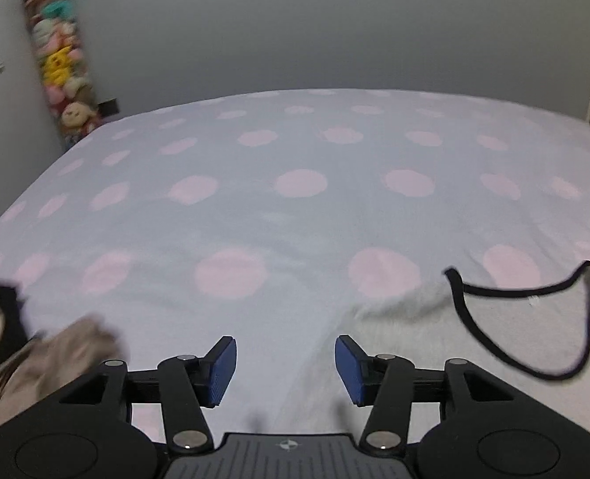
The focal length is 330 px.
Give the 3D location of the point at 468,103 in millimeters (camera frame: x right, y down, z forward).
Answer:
(442, -357, 717)

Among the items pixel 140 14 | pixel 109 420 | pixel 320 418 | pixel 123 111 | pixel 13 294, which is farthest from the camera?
pixel 123 111

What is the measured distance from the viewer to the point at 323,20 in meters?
1.294

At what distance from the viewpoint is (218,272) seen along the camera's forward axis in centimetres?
30.8

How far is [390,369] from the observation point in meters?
0.092

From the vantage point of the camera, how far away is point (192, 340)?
249mm

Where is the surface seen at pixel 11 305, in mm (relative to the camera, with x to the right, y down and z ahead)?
(-331, 68, 274)

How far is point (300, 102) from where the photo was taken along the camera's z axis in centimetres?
70.8

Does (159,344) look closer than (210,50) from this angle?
Yes

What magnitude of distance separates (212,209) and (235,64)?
133.0cm

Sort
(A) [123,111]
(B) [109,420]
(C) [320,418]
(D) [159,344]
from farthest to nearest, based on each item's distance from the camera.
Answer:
(A) [123,111]
(D) [159,344]
(C) [320,418]
(B) [109,420]

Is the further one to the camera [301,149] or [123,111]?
[123,111]

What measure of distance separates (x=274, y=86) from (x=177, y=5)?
657 mm

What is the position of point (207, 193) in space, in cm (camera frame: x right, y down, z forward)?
(-11.5, -6.2, 42.2)

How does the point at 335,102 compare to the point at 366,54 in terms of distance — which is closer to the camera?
the point at 335,102

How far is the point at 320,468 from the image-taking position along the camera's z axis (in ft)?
0.165

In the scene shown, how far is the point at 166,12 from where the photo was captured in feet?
4.053

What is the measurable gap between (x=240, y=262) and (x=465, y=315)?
21.2 cm

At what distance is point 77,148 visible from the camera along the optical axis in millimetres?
700

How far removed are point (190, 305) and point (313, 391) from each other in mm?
133

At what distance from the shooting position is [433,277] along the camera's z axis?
285 mm

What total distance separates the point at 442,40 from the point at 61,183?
5.421ft

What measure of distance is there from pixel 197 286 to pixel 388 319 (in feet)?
0.564
